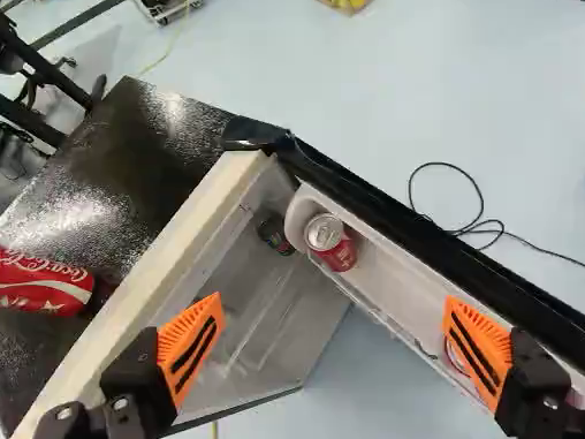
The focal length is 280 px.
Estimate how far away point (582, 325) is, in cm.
20.3
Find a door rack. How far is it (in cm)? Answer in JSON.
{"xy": [385, 289], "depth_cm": 38.2}
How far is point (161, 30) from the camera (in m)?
2.299
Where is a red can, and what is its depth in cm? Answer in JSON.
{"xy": [29, 280], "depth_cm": 28.8}
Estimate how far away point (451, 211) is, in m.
1.095
